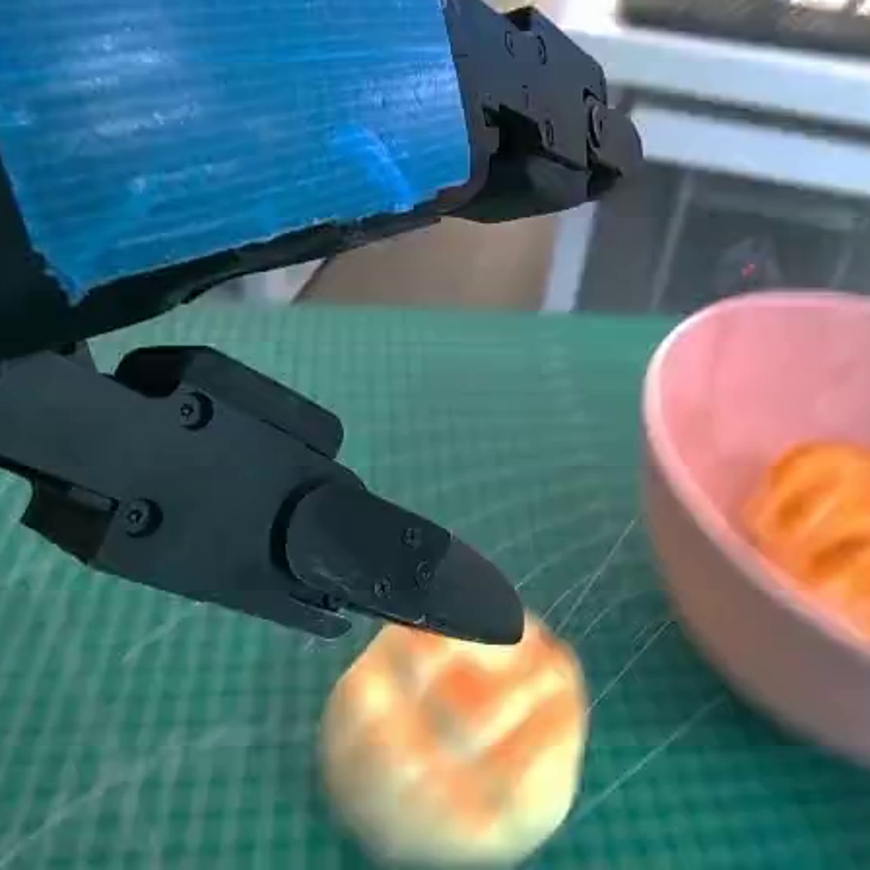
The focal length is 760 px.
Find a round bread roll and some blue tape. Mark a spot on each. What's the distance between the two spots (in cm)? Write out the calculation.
Round bread roll: at (455, 738), depth ≈ 20.6 cm
Blue tape: at (195, 98), depth ≈ 5.6 cm
Gap in the image plane ≈ 11.3 cm
Depth gap = 20.6 − 5.6 = 15.0 cm
Distance = √(gap in the image plane² + depth gap²) = √(11.3² + 15.0²) = 18.8 cm
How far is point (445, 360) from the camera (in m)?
0.417
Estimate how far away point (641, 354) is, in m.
0.450
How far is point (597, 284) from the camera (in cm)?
130.5
